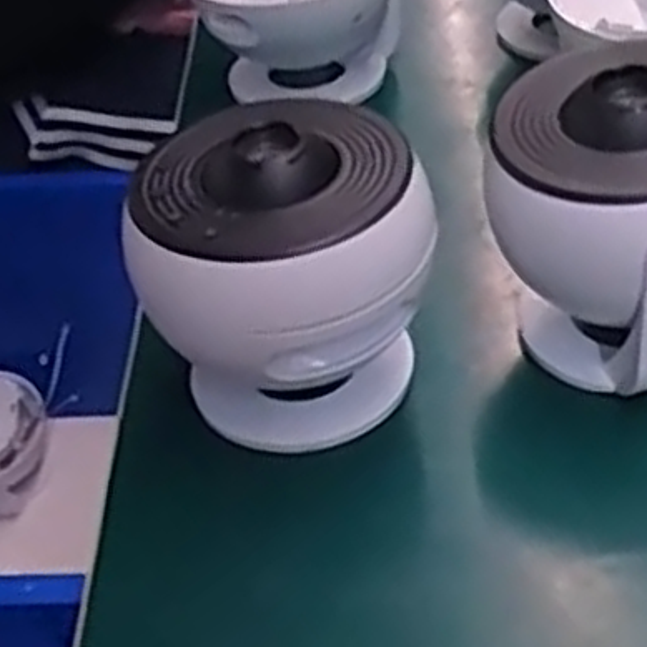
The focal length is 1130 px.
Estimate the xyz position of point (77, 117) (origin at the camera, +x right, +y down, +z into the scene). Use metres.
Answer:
(-0.218, -0.184, 1.023)

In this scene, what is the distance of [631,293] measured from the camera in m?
0.408

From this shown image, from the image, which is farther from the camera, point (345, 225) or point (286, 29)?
point (286, 29)

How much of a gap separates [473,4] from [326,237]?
1.695ft

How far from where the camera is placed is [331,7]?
608 millimetres

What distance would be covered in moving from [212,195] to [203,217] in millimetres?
12

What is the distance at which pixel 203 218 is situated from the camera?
1.299ft

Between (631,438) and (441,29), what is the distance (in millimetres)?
483

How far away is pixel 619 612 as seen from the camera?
14.93 inches

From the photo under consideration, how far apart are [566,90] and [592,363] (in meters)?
0.118

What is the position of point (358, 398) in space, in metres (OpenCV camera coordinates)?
(0.015, 0.031, 0.467)

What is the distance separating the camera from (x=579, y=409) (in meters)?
0.454

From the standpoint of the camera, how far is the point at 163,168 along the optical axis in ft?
1.382

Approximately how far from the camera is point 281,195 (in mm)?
404

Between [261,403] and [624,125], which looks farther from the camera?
[261,403]

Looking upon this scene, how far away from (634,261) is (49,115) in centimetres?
73.7

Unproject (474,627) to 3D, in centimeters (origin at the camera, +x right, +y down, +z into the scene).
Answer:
(5.1, 10.2, 38.3)

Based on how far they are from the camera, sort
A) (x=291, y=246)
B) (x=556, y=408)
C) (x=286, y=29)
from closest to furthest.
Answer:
(x=291, y=246), (x=556, y=408), (x=286, y=29)

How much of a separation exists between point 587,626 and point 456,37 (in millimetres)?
567

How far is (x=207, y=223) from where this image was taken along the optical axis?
0.395m

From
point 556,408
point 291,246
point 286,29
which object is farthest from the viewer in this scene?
point 286,29

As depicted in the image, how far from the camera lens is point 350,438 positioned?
45.8 centimetres

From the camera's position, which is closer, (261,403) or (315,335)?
(315,335)
